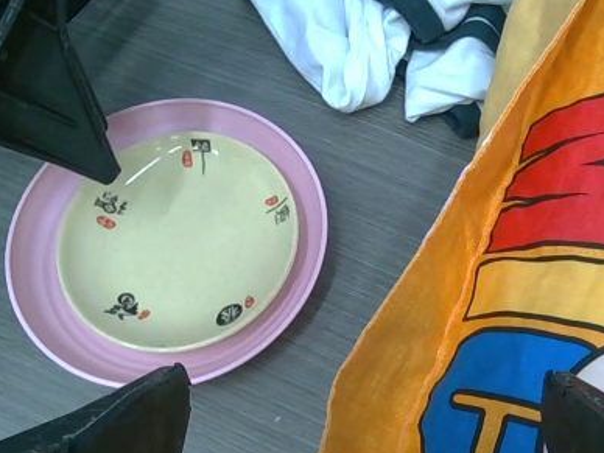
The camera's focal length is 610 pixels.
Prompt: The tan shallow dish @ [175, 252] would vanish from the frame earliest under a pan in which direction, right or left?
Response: Right.

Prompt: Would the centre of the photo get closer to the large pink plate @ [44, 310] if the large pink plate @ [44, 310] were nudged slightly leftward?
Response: No.

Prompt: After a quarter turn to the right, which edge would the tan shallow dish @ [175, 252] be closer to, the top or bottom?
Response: Top.

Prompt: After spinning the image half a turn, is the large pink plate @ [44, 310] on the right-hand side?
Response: Yes.

